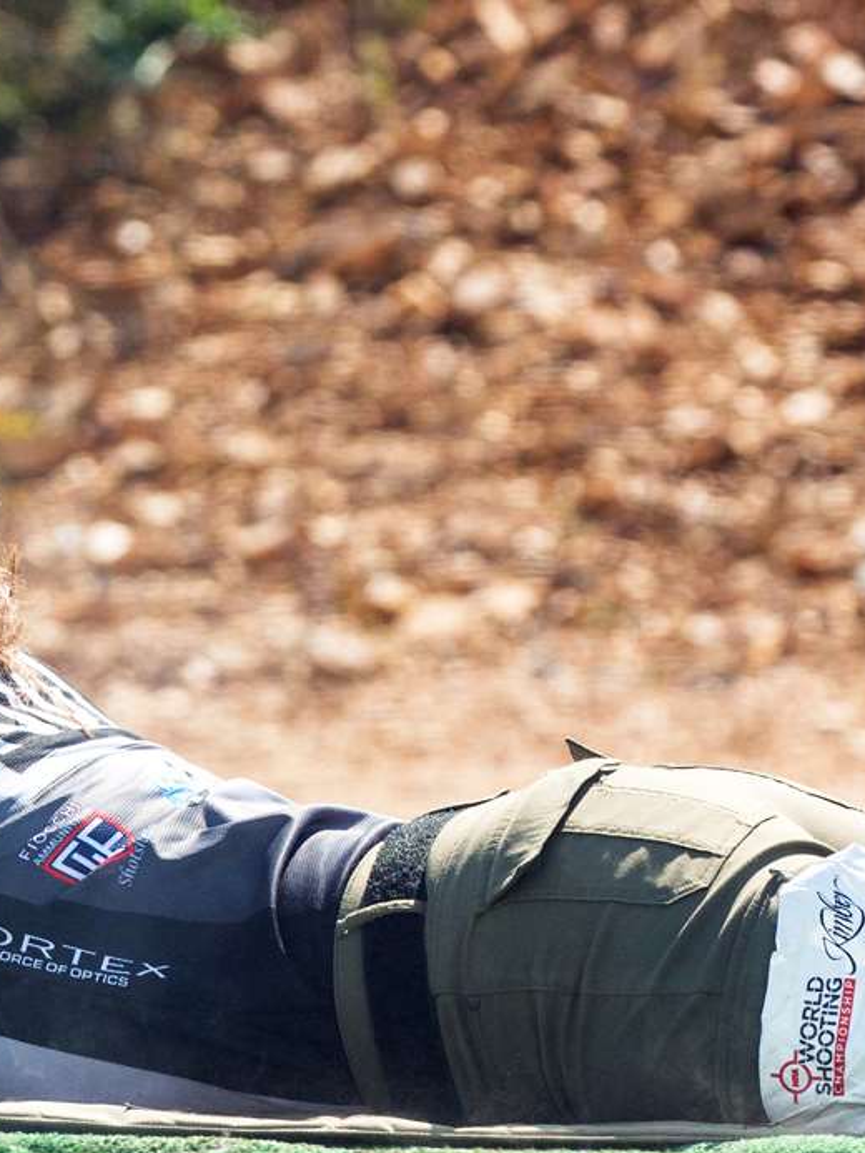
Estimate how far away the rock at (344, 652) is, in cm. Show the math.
Edge pixels: (305, 651), (380, 651)
Physical span ≈ 29.6 cm
Span in the image = 380 - 305 = 75 px
Focal length ≈ 4980 px
Depth = focal length × physical span / span in the image = 4980 × 29.6 / 75 = 1965.4 cm
